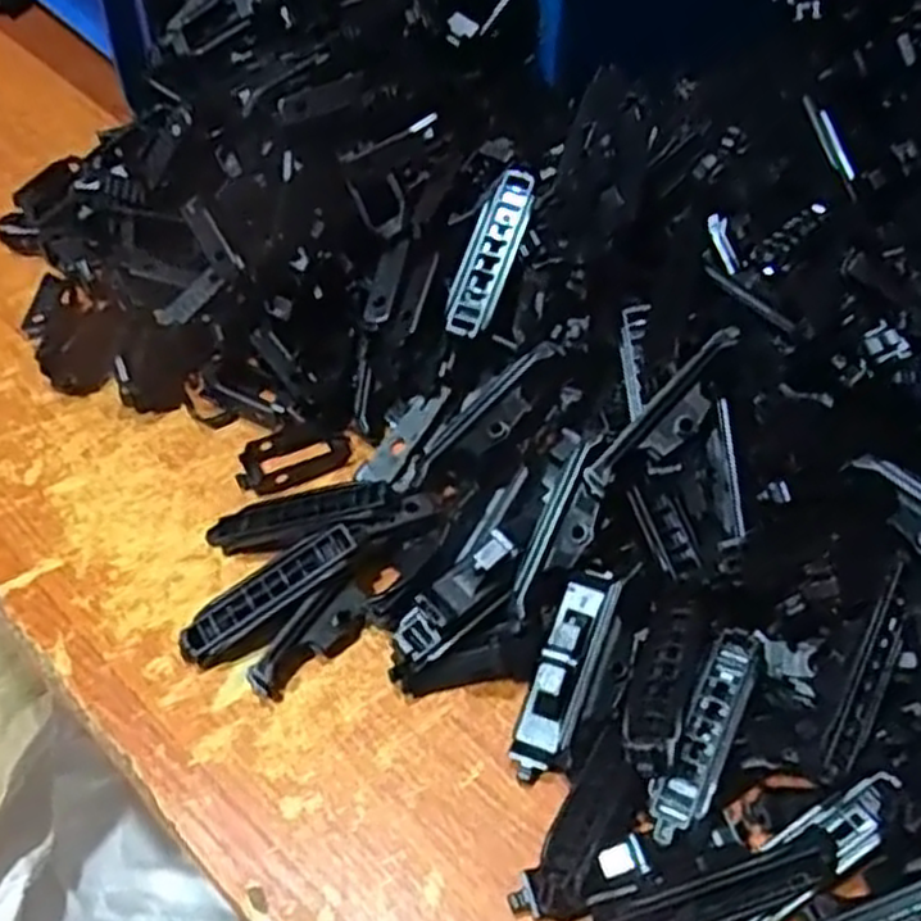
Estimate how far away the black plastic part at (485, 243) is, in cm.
39.1
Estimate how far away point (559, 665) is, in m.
0.336
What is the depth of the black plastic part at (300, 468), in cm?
42.5
